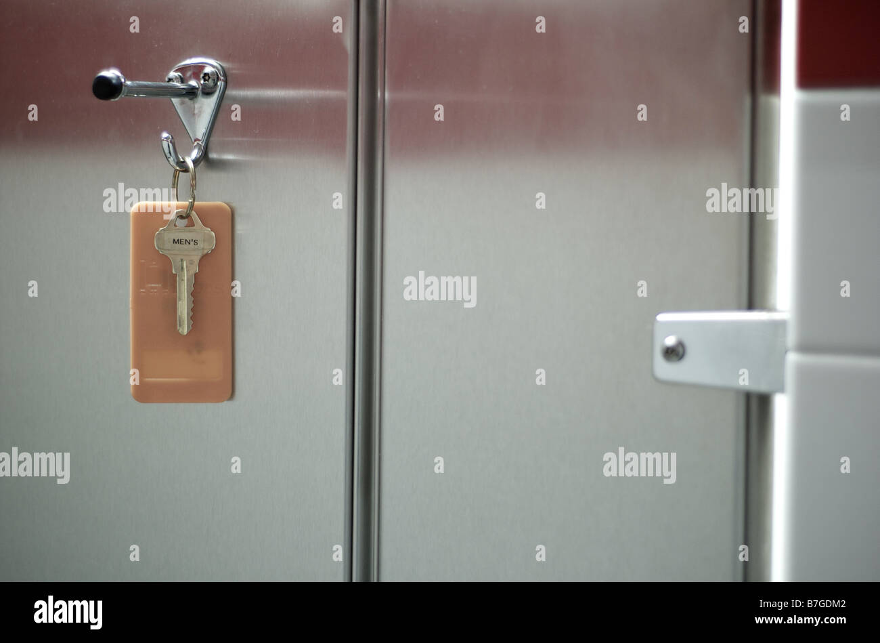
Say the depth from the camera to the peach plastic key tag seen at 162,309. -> Roughly 39.0 cm.
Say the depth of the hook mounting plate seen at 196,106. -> Roughly 38.1 cm.
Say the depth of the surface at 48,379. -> Roughly 39.9 cm.
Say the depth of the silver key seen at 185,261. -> Roughly 38.7 cm.
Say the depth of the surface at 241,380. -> Roughly 38.7 cm.
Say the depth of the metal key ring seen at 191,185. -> Roughly 38.4 cm.
